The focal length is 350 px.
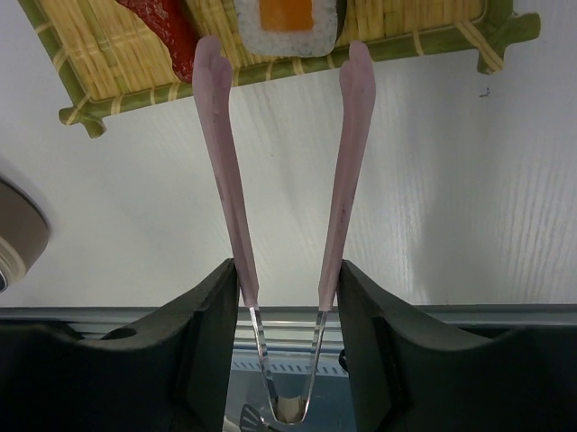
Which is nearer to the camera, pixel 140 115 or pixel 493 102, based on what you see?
pixel 493 102

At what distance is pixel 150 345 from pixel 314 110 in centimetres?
16.0

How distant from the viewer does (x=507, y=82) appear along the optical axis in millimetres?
164

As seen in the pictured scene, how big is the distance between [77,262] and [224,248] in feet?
0.57

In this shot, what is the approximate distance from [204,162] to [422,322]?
0.613ft

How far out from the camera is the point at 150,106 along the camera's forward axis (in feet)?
0.69

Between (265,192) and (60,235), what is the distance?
0.716 feet

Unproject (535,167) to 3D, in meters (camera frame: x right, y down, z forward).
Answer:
(0.134, -0.029, 0.192)

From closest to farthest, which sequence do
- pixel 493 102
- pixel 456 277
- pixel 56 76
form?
pixel 493 102 → pixel 56 76 → pixel 456 277

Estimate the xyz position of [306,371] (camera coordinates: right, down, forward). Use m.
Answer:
(0.019, 0.190, 0.442)

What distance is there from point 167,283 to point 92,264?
79mm

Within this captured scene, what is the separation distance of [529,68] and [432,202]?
0.291 ft

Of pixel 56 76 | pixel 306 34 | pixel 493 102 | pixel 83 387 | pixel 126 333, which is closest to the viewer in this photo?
pixel 83 387

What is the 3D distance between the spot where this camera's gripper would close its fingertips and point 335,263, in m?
0.02

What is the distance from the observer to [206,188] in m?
0.25

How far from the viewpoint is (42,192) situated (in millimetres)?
287

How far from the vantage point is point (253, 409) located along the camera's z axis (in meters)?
0.59

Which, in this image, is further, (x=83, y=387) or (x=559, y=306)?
(x=559, y=306)

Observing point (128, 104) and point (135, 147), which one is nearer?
point (128, 104)

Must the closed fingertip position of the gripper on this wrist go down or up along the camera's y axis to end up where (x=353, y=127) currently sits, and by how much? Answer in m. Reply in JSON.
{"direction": "up", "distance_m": 0.050}

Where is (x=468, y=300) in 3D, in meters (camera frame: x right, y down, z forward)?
(0.144, 0.065, 0.285)

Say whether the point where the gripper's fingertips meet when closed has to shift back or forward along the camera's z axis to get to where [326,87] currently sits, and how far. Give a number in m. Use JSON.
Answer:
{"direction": "forward", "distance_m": 0.033}

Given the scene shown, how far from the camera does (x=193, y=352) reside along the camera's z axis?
0.08 metres

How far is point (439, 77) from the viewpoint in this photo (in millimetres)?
168

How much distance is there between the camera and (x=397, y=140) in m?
0.20

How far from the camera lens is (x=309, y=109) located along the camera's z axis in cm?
19.2

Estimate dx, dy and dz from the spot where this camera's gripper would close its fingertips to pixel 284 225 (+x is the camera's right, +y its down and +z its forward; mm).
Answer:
(-4, -15, 114)
